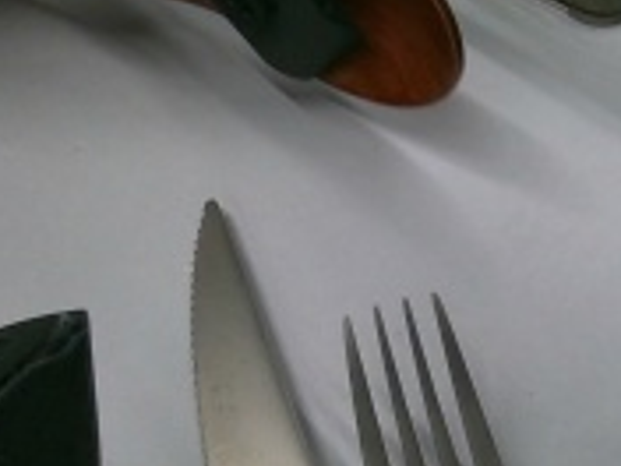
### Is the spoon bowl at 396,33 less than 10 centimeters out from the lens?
no

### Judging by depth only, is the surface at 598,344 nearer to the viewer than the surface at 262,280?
yes

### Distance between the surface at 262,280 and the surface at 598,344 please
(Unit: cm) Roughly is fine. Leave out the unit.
7

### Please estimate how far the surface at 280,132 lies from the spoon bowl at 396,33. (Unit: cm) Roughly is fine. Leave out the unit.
4

